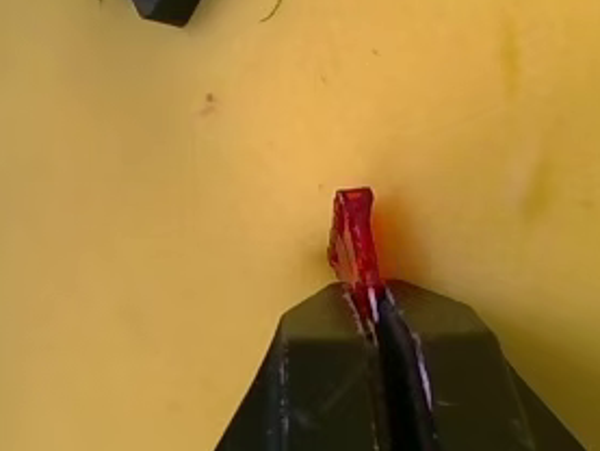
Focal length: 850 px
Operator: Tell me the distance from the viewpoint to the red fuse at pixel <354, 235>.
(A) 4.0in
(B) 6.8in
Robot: A
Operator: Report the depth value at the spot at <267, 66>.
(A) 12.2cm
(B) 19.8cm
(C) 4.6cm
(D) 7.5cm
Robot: A
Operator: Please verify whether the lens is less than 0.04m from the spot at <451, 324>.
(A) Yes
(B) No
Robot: B
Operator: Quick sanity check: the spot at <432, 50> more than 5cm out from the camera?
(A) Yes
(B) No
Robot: A
